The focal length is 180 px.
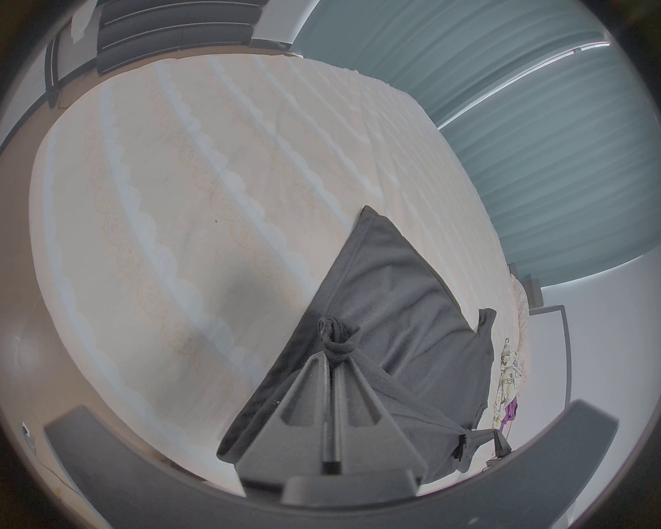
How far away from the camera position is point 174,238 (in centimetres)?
9.8

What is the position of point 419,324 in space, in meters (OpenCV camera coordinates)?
(0.111, 0.074, 0.201)

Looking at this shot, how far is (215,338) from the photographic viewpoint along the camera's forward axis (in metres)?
0.099

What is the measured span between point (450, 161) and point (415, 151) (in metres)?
0.456

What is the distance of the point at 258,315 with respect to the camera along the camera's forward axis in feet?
0.388

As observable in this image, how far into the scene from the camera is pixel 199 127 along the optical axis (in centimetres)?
12.1

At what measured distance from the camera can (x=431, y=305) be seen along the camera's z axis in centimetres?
22.5

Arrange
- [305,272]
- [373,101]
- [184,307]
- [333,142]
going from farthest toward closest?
[373,101], [333,142], [305,272], [184,307]

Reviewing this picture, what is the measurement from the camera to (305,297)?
141 mm

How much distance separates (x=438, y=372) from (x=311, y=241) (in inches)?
9.81

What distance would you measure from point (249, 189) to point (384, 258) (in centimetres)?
14.8

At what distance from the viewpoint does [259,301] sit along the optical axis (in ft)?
0.397

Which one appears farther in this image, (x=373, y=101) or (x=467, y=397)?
(x=373, y=101)

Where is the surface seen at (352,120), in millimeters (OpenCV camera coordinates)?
(39, -252, 261)

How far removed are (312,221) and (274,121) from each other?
137mm

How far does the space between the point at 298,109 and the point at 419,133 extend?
51.7 centimetres

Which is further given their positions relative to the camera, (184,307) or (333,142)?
(333,142)

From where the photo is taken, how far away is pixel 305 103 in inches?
8.33

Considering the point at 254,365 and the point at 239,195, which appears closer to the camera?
the point at 254,365

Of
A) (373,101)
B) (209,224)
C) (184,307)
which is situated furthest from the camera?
(373,101)

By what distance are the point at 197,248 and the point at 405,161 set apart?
1.295 ft

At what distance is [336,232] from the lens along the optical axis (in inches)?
6.91

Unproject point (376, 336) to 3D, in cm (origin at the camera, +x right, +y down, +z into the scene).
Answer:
(4.4, 6.8, 16.0)
